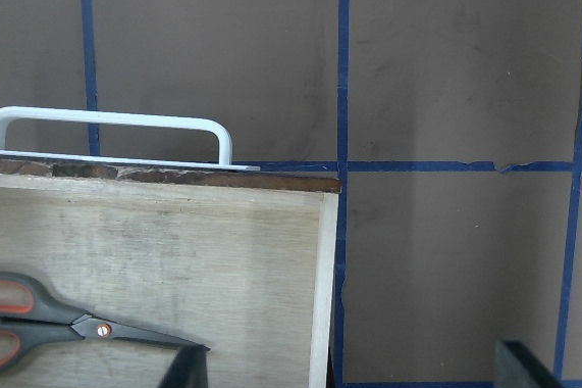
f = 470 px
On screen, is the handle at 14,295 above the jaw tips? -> yes
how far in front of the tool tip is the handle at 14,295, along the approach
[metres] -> 0.179 m
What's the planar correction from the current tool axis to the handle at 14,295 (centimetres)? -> left by 22.9 cm and down by 4.3 cm
